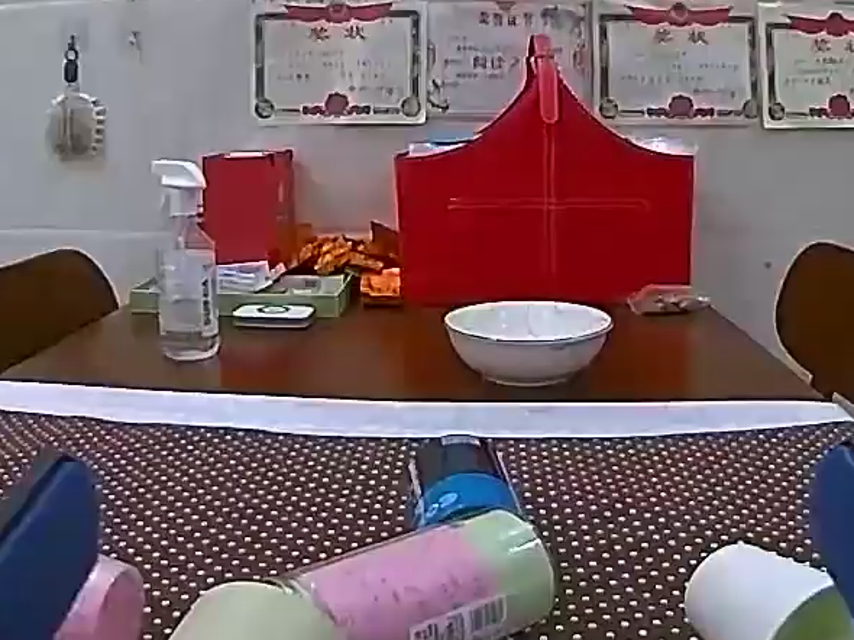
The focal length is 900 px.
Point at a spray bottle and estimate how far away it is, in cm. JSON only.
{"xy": [188, 261], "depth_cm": 94.0}
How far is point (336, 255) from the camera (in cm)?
129.2
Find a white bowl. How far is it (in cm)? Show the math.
Location: (518, 345)
Opposite edges: (453, 343), (602, 343)
Size in the image = 602 - 453 = 149 px
True size: about 14.3 cm
Distance = focal length * true size / size in the image = 900 * 14.3 / 149 = 86.4 cm
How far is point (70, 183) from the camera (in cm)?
142.0
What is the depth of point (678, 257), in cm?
121.0
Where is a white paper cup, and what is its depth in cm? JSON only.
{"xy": [767, 614], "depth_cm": 33.5}
